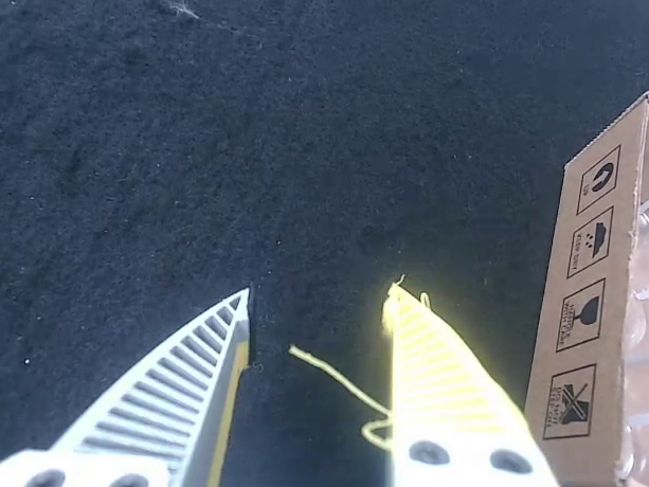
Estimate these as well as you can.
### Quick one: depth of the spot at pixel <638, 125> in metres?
0.192

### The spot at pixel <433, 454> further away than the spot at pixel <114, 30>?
Nope

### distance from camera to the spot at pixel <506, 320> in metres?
0.200

